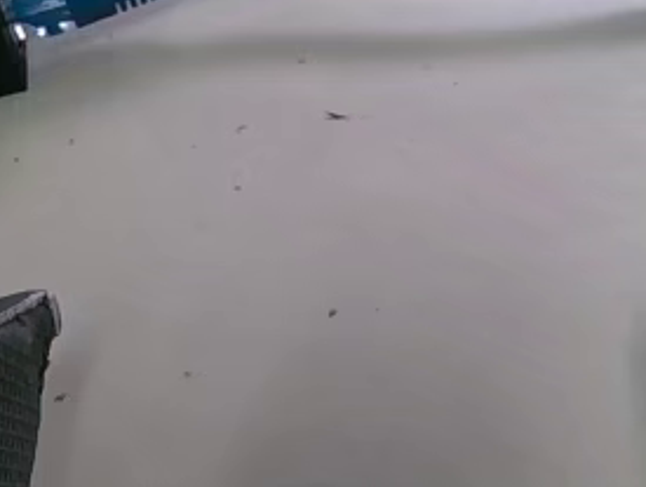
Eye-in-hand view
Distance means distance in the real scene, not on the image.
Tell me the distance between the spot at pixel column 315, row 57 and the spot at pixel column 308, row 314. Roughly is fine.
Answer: 5 cm.
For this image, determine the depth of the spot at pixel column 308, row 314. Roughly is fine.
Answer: 12 cm.
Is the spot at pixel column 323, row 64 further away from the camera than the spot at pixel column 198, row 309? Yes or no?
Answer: Yes.
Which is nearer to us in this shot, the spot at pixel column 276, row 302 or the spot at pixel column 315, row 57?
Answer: The spot at pixel column 276, row 302.
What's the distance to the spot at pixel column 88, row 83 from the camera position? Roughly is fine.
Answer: 16 cm.
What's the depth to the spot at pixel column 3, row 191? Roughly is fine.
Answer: 15 cm.
